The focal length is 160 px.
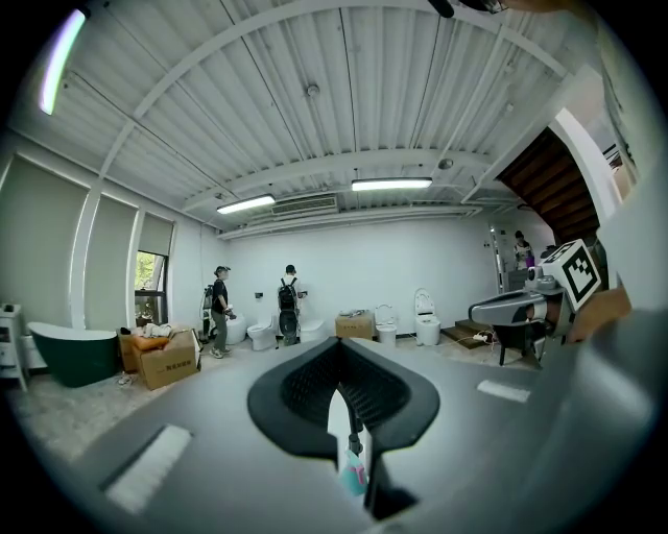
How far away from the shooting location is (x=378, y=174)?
87.14 inches

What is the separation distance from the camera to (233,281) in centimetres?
347.3

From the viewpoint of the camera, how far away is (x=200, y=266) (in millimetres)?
2816

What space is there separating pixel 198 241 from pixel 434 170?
448.4 centimetres

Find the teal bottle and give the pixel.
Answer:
(352, 474)

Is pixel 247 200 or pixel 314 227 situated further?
pixel 314 227

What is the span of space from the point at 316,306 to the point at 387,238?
2017 mm

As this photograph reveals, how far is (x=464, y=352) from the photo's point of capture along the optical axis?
178.1 centimetres

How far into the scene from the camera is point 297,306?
2.649 m

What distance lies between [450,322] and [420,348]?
3.656 ft

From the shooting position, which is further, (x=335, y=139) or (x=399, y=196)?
(x=399, y=196)

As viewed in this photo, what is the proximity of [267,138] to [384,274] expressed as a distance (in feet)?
9.478

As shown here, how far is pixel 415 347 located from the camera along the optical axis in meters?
2.306

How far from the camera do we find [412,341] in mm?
2577

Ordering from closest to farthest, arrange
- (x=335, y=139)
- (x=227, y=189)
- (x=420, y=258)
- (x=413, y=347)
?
(x=335, y=139)
(x=227, y=189)
(x=413, y=347)
(x=420, y=258)

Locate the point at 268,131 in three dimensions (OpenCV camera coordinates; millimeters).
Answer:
(-729, -1456, 1323)

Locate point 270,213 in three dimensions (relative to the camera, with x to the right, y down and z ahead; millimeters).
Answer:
(-1364, -1105, 3067)

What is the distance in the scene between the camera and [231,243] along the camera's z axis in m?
3.619
